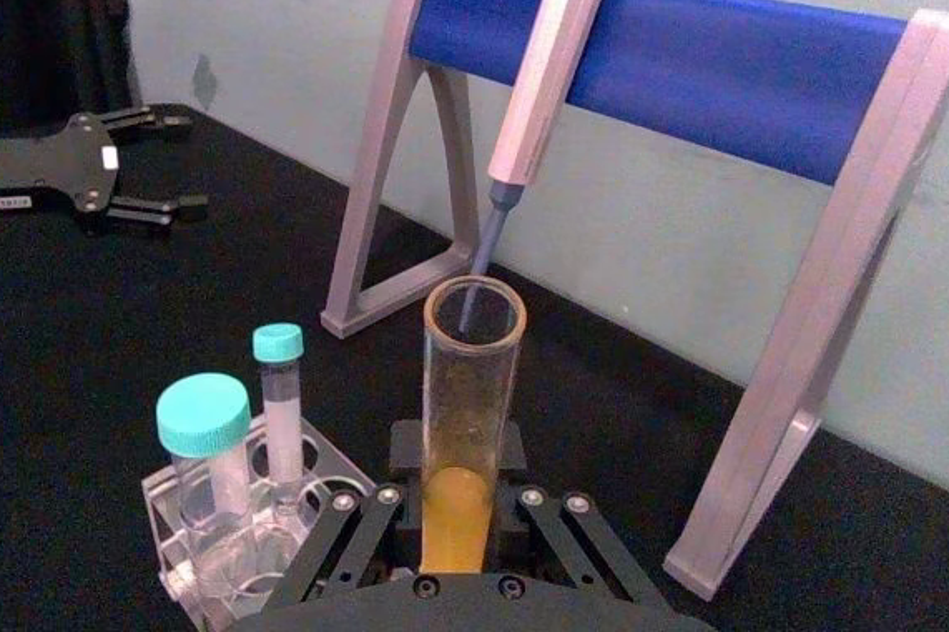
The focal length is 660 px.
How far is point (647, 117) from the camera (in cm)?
31.8
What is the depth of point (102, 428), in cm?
39.4
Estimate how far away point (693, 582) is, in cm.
31.8
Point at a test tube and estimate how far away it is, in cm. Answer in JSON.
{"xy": [275, 341], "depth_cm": 28.2}
